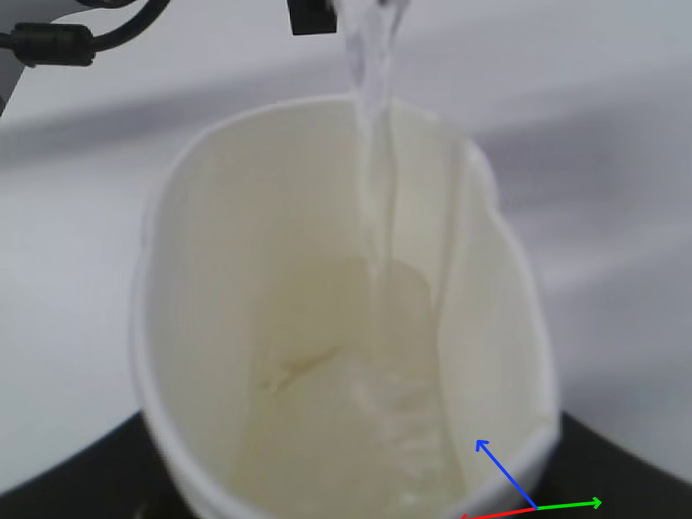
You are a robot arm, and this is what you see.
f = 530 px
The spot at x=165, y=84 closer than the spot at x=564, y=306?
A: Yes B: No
B: No
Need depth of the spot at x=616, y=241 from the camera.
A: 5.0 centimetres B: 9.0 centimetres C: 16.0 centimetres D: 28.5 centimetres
D: 28.5 centimetres
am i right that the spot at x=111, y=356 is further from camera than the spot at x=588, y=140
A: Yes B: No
B: No
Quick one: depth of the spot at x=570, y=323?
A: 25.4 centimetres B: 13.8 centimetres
A: 25.4 centimetres
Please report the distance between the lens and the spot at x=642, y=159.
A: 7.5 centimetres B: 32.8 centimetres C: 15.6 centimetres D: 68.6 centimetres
B: 32.8 centimetres
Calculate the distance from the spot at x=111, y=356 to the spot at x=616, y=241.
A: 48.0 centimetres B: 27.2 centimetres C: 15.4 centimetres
B: 27.2 centimetres
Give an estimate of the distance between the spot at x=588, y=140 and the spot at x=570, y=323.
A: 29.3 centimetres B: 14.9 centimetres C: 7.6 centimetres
B: 14.9 centimetres
